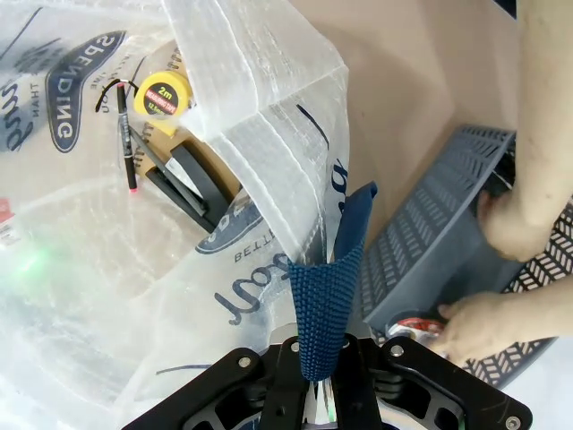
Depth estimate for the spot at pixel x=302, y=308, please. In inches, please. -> 3.2 in
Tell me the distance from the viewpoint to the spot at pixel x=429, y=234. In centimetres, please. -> 25.7 cm
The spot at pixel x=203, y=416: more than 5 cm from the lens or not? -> yes
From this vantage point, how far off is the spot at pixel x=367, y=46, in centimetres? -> 30.5 cm
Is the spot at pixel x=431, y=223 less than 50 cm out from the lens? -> yes
